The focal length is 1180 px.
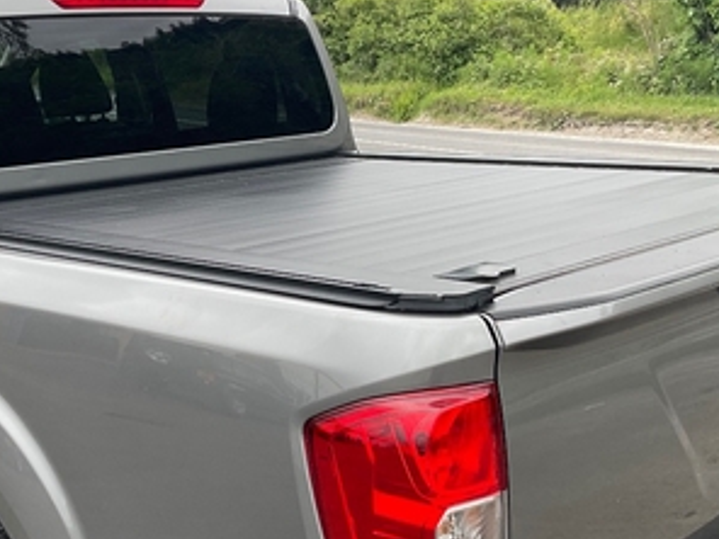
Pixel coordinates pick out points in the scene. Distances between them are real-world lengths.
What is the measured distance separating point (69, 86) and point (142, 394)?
177 cm

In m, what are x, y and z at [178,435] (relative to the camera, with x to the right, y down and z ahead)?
(-0.30, 0.27, 1.90)

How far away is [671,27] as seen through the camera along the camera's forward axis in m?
23.4

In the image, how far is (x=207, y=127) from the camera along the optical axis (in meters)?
3.94

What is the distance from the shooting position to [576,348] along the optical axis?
6.08ft

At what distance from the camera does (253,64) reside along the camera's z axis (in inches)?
161

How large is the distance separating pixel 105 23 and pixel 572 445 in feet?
7.53

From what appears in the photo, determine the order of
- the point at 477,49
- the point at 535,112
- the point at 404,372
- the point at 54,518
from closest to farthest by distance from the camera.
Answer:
the point at 404,372 → the point at 54,518 → the point at 535,112 → the point at 477,49

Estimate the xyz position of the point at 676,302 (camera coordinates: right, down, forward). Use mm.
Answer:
(540, 57, 2009)

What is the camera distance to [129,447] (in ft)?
6.47

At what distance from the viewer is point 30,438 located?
215 cm

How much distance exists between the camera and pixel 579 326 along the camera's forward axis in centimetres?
182

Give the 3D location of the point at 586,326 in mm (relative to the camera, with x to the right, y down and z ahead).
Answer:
(354, 90, 1833)

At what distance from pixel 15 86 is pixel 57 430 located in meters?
1.54

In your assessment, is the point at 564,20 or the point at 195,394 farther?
the point at 564,20

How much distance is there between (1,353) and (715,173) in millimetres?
2299

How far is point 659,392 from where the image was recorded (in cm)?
204

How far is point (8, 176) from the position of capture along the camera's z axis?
3282 millimetres

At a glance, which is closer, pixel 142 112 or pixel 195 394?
pixel 195 394

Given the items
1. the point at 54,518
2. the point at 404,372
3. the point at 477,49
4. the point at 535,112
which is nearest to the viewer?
the point at 404,372

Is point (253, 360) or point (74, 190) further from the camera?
point (74, 190)

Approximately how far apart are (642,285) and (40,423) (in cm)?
110

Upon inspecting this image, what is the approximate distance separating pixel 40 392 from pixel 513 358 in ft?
2.94
